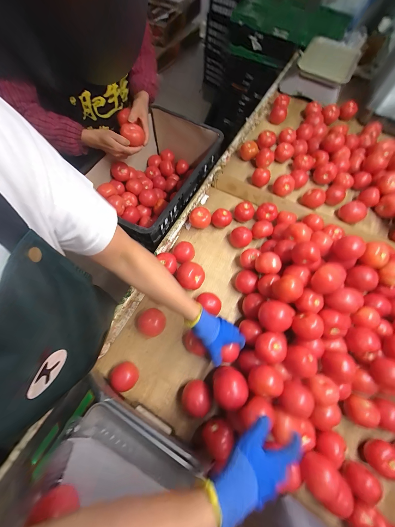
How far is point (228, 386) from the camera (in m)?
0.391
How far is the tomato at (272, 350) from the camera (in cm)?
45.7
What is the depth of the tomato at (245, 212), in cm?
63.8
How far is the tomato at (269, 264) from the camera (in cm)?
52.3
